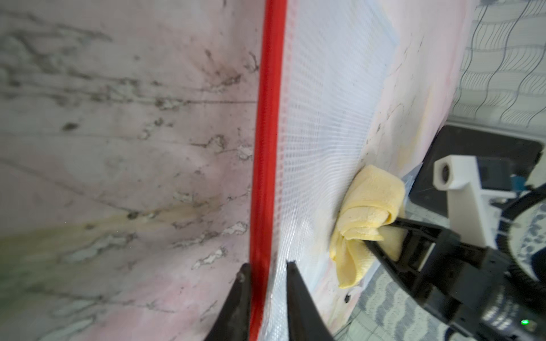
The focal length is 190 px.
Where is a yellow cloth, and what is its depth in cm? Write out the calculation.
Location: (374, 197)
Edges: (353, 285), (388, 173)
Size in the image = sqrt((388 - 353)**2 + (285 - 173)**2) = 117 px
Actual size ~ 11.0 cm
Distance = focal length * actual size / size in the image = 190 * 11.0 / 117 = 17.9 cm
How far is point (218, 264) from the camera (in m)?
0.110
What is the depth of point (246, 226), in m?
0.116
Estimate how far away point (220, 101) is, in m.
0.080
